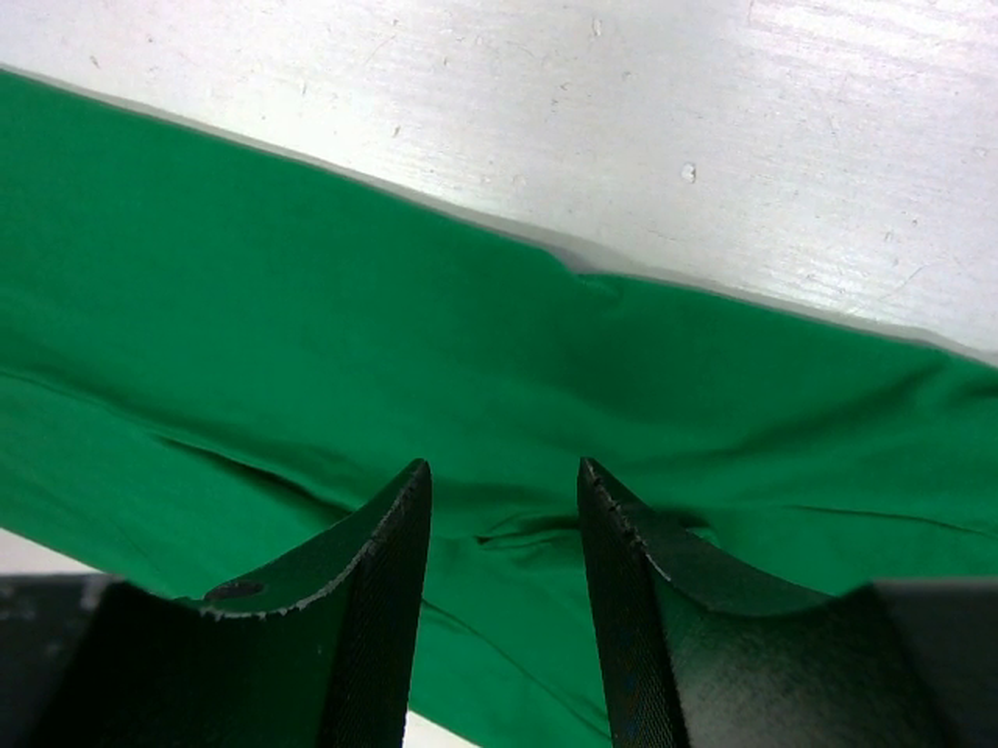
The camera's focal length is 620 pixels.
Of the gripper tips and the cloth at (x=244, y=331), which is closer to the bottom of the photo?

The gripper tips

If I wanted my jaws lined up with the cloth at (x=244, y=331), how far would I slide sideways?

Left 8.7 centimeters

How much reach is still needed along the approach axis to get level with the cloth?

About 6.1 centimeters

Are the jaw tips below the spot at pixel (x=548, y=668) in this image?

No

